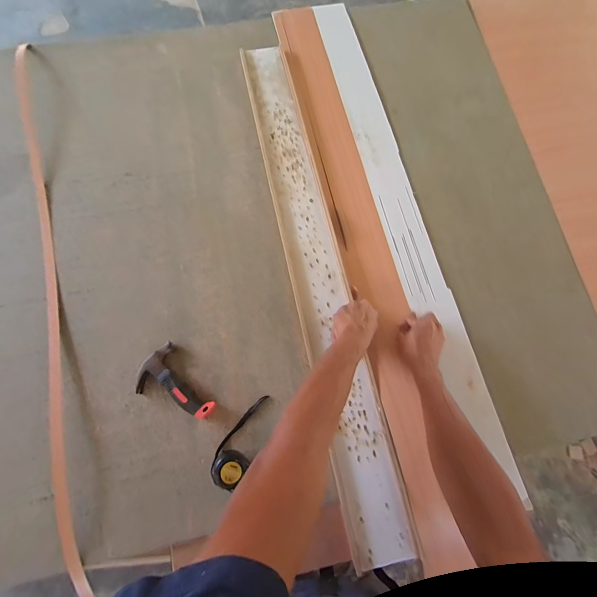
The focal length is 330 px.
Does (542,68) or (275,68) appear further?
(542,68)

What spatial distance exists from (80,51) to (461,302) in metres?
1.113

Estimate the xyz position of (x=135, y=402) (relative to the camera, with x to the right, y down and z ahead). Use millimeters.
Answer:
(-308, 197, 621)

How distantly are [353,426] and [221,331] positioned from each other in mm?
311

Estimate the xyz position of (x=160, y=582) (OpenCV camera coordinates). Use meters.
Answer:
(-0.095, 0.196, 0.227)

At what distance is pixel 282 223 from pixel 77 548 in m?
0.686

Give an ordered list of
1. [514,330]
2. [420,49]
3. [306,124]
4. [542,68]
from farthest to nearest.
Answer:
[542,68] → [420,49] → [306,124] → [514,330]

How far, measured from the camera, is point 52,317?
25.81 inches

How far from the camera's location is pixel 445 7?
954 mm

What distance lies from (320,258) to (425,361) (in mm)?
290

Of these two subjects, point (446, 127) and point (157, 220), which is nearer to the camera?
point (157, 220)

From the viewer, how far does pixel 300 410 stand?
362 millimetres

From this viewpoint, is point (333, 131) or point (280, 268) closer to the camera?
point (280, 268)

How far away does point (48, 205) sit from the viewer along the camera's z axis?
0.729 m

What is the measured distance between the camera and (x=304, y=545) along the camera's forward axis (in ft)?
0.870

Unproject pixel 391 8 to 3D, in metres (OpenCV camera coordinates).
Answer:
(0.265, -0.826, 0.937)

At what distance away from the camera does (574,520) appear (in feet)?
3.952

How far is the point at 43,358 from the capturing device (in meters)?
0.646

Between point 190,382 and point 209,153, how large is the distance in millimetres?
521

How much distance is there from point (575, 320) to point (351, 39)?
2.905ft

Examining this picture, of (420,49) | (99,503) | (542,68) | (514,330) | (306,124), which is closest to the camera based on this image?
(99,503)

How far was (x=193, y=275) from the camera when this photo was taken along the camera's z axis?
692 mm

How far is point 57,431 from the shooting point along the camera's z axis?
0.577 meters
